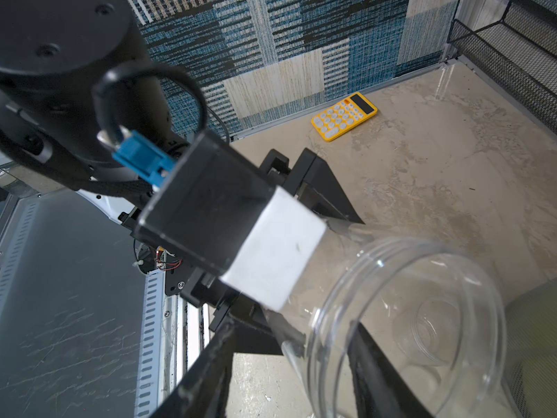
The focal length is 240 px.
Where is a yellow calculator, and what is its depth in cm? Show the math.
Position in the image: (349, 112)
Edge pixels: (318, 131), (368, 100)
Size in pixels = √((368 − 318)² + (131 − 100)²) = 59 px
True size ≈ 14.0 cm
Distance from the camera = focal length × true size ÷ size in pixels = 240 × 14.0 ÷ 59 = 56.9 cm
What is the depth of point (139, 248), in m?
0.50
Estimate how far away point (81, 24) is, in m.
0.08
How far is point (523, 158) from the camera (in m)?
0.44
